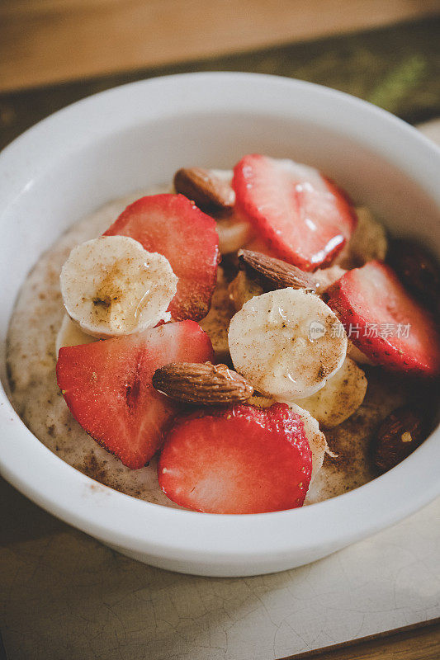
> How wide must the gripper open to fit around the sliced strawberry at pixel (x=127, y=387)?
About 0.029 m.
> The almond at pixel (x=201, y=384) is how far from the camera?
About 0.198 m.
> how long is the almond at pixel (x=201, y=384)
About 0.023 m.
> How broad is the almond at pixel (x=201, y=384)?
About 0.010 m.
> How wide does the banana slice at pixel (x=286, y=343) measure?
About 0.028 m.
